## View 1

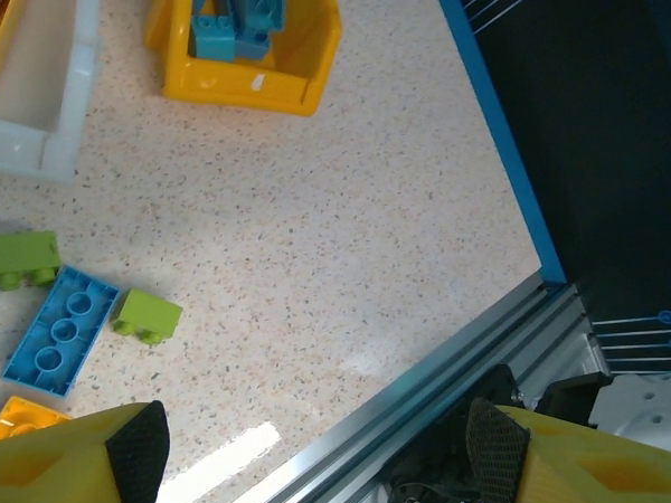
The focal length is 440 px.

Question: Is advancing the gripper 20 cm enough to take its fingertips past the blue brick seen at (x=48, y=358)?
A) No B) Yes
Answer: B)

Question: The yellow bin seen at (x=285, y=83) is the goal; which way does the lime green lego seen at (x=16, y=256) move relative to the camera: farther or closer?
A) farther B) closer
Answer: A)

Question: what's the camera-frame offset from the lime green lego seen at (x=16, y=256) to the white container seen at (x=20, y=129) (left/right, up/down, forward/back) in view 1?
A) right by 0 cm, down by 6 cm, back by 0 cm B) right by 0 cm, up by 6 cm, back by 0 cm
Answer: B)

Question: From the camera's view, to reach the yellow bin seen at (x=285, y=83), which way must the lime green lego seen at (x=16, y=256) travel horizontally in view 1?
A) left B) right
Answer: B)

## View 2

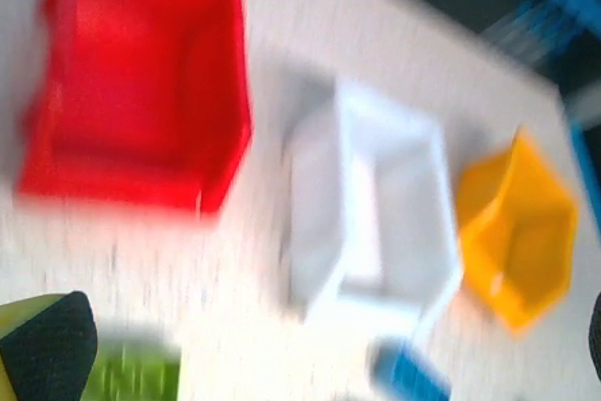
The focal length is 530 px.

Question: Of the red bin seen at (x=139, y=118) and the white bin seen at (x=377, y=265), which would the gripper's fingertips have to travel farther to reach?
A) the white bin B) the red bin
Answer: A)

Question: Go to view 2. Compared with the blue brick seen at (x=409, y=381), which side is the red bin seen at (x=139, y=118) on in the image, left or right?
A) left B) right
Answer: A)

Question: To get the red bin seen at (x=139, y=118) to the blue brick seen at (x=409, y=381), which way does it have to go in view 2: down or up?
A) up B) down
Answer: B)

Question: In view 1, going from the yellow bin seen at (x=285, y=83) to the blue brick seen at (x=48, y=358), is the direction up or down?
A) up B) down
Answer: B)

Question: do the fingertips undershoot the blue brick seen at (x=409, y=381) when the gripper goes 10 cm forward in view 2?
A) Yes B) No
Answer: A)

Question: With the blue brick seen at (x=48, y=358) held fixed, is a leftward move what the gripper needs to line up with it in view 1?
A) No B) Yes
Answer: B)

